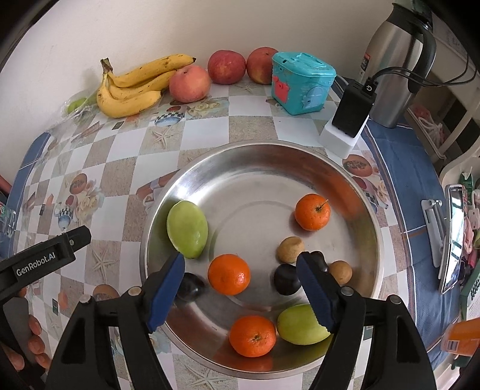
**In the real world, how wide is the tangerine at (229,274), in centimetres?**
Around 3.7 centimetres

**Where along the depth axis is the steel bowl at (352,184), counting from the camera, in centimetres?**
Around 16.8 centimetres

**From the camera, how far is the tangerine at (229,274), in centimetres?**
Around 14.0 centimetres

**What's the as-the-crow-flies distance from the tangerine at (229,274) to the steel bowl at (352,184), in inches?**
Around 5.9 inches

